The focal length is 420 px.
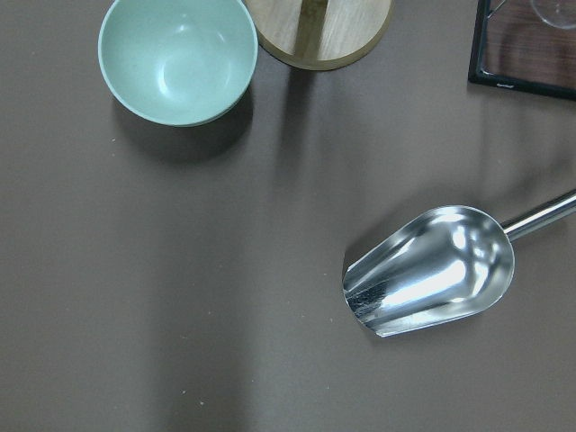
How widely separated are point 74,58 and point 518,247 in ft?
1.532

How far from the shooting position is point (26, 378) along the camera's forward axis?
1.257 ft

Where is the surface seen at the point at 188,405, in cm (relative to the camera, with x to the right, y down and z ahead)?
(-9.3, 17.6, 38.4)

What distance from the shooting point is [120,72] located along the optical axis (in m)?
0.362

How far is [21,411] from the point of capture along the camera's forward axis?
1.251ft

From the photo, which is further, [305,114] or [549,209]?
[305,114]

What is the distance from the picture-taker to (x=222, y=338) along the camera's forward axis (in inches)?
15.30

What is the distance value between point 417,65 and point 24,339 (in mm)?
457

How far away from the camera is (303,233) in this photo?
397 millimetres

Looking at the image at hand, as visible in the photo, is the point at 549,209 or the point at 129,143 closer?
the point at 549,209

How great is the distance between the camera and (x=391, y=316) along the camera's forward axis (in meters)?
0.379

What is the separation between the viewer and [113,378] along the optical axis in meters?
0.385

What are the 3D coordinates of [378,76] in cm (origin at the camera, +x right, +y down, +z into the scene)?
(8.8, -13.5, 40.9)

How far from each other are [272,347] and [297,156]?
7.21 inches

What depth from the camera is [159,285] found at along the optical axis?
0.391 m

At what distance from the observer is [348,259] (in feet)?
1.298

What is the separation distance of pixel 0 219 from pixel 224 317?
9.11 inches

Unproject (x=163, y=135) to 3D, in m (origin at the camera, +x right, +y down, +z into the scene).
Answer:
(-0.121, -0.076, 0.401)

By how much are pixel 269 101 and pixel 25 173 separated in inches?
9.56

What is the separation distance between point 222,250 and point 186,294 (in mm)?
53

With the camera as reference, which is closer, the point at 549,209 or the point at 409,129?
the point at 549,209
